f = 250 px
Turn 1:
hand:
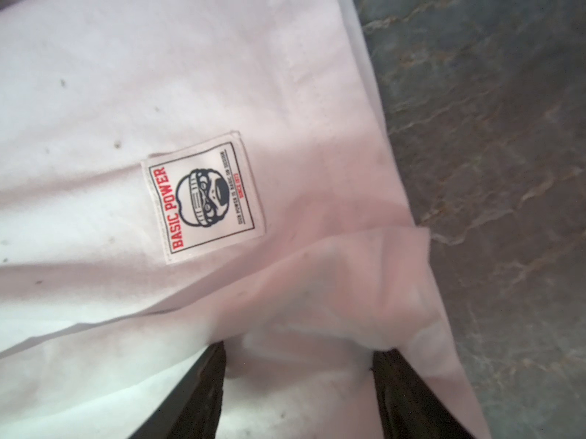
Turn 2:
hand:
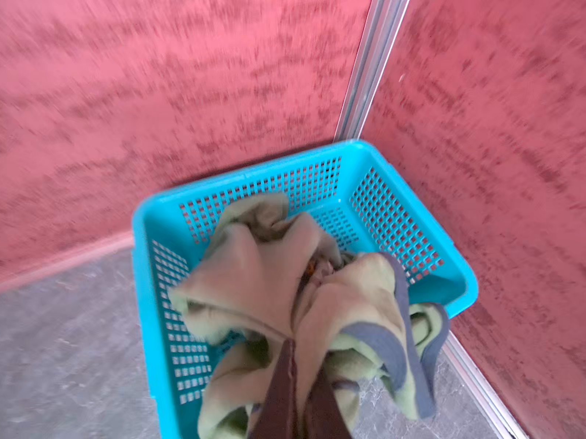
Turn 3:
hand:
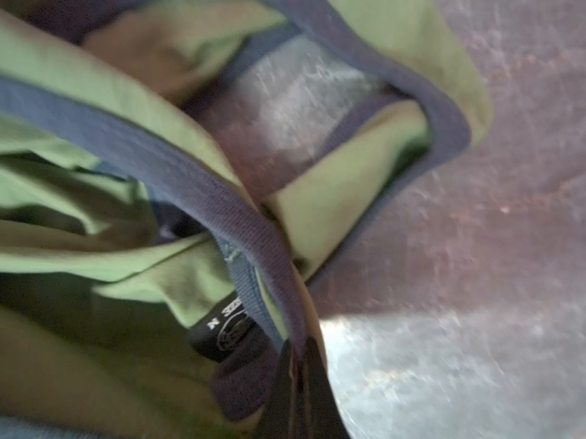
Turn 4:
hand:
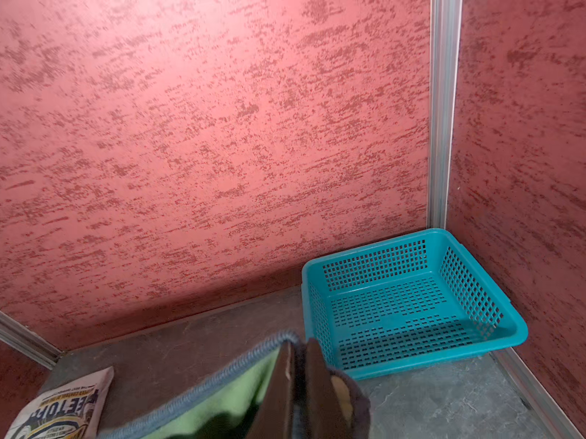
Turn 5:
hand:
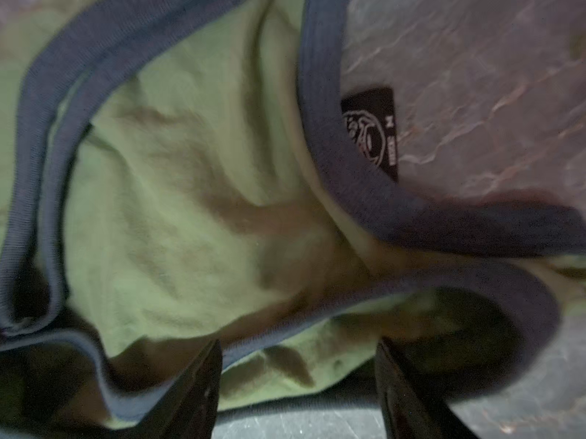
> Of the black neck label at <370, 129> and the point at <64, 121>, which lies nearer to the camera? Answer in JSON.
{"value": "black neck label at <370, 129>"}
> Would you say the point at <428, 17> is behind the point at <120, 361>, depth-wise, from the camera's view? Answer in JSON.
{"value": false}
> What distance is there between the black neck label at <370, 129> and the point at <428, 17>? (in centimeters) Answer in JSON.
{"value_cm": 4.3}
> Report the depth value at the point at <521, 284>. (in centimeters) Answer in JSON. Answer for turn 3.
{"value_cm": 12.8}
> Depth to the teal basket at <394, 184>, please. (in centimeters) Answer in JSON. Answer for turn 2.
{"value_cm": 35.8}
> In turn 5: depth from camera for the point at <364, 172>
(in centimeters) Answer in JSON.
{"value_cm": 10.4}
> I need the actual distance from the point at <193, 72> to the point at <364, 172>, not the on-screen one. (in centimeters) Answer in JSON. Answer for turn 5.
{"value_cm": 8.8}
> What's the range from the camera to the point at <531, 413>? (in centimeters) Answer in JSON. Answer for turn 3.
{"value_cm": 13.4}
